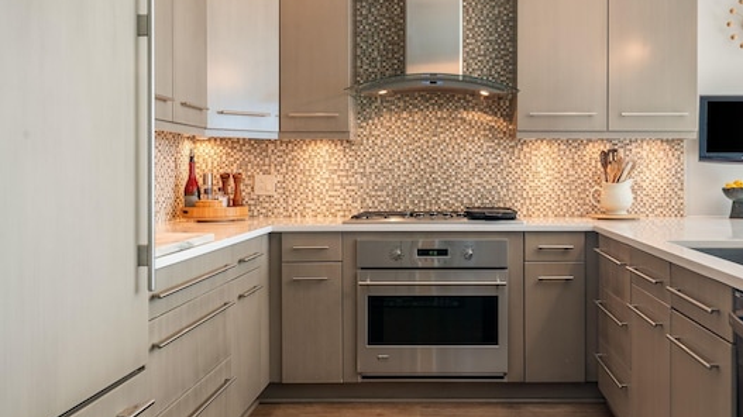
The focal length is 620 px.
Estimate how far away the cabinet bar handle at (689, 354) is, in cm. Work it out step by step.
Endpoints: (666, 335), (715, 369)
Physical size ≈ 18.0 cm
Size in pixels = √((715 − 666)² + (369 − 335)²) = 60 px
Depth = focal length × physical size ÷ size in pixels = 620 × 18.0 ÷ 60 = 186.0 cm
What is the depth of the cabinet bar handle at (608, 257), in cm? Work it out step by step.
Endpoints: (594, 248), (624, 265)
Physical size ≈ 16.2 cm
Size in pixels = √((624 − 594)² + (265 − 248)²) = 34 px
Depth = focal length × physical size ÷ size in pixels = 620 × 16.2 ÷ 34 = 295.4 cm
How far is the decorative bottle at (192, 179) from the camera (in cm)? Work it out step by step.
Endpoints: (192, 151), (191, 206)
Physical size ≈ 29.6 cm
Size in pixels = √((192 − 191)² + (206 − 151)²) = 55 px
Depth = focal length × physical size ÷ size in pixels = 620 × 29.6 ÷ 55 = 333.7 cm
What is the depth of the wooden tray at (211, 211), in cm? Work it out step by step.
Endpoints: (182, 211), (248, 211)
Physical size ≈ 34.6 cm
Size in pixels = 248 − 182 = 66 px
Depth = focal length × physical size ÷ size in pixels = 620 × 34.6 ÷ 66 = 325.0 cm
